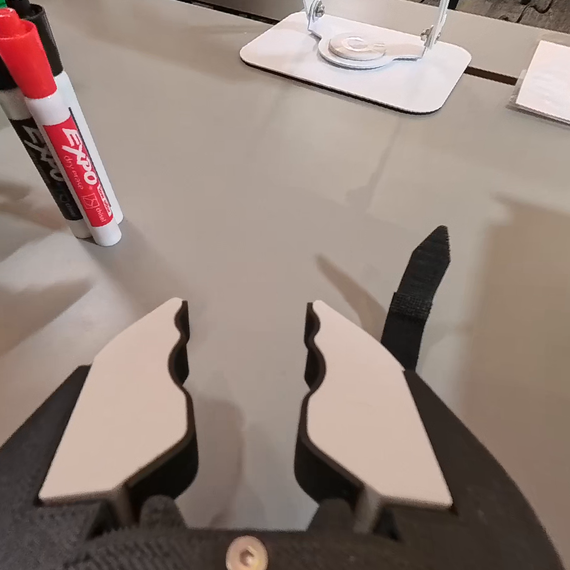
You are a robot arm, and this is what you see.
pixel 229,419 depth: 6.5 in
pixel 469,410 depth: 7.2 in
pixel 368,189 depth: 11.3 in
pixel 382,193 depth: 11.3 in
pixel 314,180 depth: 11.4 in
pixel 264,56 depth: 16.1 in
